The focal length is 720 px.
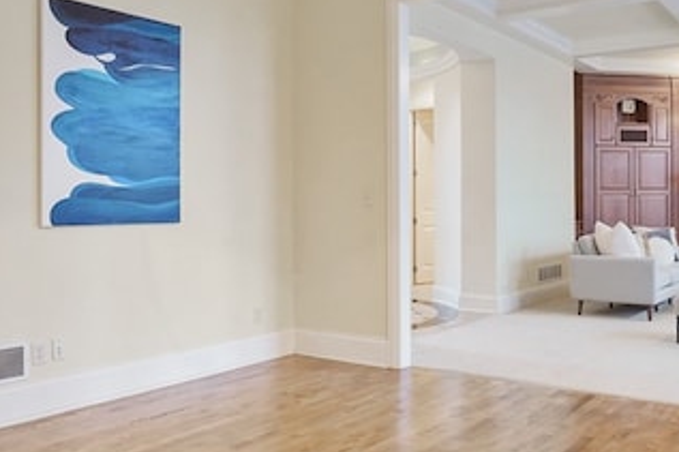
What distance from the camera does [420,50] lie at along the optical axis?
27.2ft

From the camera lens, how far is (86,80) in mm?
3995

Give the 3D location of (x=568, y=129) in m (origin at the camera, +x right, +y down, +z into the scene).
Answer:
(2.88, -1.21, 8.84)

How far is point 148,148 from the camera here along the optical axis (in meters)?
4.32

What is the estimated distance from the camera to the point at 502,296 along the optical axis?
24.2ft

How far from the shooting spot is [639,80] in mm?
9687

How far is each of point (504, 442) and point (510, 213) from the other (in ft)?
15.0

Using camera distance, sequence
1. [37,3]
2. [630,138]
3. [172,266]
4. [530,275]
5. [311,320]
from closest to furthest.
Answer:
[37,3] → [172,266] → [311,320] → [530,275] → [630,138]

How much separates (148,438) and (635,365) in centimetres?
322

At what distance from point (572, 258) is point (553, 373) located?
8.69 feet

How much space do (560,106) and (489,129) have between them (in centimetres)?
178

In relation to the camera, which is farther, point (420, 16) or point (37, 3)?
point (420, 16)

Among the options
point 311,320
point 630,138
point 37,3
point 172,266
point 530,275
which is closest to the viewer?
point 37,3

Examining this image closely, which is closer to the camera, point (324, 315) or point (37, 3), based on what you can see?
point (37, 3)

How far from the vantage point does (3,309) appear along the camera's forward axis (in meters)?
3.69

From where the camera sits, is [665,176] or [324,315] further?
[665,176]

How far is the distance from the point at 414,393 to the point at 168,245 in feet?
5.74

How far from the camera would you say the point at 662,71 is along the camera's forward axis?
970 cm

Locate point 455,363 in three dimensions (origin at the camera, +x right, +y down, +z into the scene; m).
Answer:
(0.82, 0.96, 5.03)

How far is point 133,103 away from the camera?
4.24m

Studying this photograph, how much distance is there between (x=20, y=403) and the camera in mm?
3758

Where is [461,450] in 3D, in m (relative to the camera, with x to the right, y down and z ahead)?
(0.55, 1.00, 3.22)

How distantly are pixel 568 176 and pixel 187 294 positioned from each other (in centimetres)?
579
